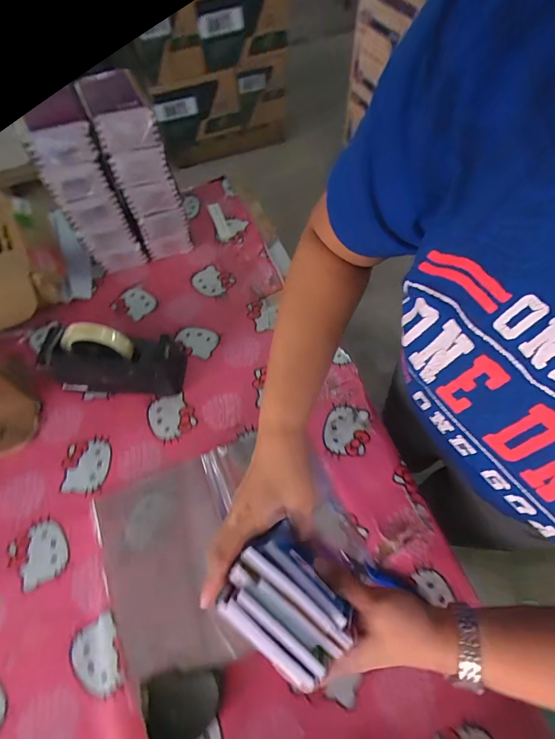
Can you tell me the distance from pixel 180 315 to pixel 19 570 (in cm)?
45.7

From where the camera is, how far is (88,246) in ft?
2.25

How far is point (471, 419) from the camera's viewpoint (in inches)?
10.12

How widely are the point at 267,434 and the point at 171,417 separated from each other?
1.029ft

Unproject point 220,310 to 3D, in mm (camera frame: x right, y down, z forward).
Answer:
(-108, -112, 708)

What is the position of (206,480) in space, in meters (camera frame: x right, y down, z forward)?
(-0.108, 0.167, 0.561)

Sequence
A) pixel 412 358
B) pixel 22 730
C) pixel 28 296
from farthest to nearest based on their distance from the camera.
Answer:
pixel 28 296 > pixel 22 730 > pixel 412 358

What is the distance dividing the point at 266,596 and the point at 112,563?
1.051 ft

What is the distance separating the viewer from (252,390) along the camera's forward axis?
0.63m

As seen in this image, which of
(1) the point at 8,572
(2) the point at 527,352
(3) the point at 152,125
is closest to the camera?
(2) the point at 527,352

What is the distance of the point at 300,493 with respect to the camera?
34.0 centimetres

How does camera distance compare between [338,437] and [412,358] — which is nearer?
[412,358]

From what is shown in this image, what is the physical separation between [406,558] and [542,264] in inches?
17.40

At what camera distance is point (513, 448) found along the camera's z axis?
9.52 inches

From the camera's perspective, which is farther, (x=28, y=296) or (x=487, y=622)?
(x=28, y=296)

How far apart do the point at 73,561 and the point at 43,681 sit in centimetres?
12.7

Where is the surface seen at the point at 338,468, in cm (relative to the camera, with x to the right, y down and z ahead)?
(9.1, 14.8, 55.5)

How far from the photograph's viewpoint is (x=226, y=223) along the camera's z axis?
31.79 inches

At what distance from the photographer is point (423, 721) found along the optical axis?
0.42 metres

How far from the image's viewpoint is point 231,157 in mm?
2033

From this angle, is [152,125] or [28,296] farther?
[28,296]

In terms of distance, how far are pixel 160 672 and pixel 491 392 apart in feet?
1.59

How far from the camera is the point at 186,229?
2.412ft
